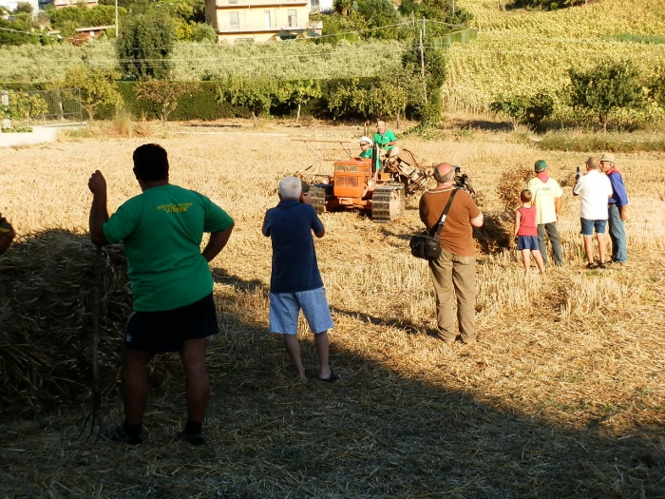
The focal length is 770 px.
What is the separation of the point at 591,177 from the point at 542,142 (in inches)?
667

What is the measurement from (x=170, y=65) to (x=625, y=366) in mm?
52901

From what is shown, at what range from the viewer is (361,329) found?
7609mm

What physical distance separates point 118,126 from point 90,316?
2765cm

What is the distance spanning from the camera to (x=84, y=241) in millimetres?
5996

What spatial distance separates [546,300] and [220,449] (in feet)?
15.9

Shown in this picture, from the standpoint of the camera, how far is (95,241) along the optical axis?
14.8 ft

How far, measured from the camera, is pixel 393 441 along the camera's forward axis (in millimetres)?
5035

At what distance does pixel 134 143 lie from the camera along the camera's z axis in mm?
28938

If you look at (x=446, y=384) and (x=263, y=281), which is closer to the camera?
(x=446, y=384)

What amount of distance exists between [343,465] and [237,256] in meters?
6.77

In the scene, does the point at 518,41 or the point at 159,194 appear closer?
the point at 159,194

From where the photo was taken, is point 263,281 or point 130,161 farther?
point 130,161

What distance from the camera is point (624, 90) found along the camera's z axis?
31328 millimetres

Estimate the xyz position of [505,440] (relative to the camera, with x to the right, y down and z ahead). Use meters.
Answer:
(1.13, 1.25, 5.04)

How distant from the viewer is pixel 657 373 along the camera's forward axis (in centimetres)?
630

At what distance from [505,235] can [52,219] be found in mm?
7205

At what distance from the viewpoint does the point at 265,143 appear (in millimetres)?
29125

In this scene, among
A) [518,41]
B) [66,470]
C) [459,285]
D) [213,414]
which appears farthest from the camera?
[518,41]

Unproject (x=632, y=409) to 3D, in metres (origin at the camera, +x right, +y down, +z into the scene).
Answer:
(2.15, 1.15, 5.54)

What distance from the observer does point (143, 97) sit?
44.0 meters

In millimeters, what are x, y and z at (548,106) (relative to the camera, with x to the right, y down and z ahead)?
(9185, -6056, 32719)

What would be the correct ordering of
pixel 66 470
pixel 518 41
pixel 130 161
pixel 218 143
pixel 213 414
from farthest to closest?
pixel 518 41 → pixel 218 143 → pixel 130 161 → pixel 213 414 → pixel 66 470
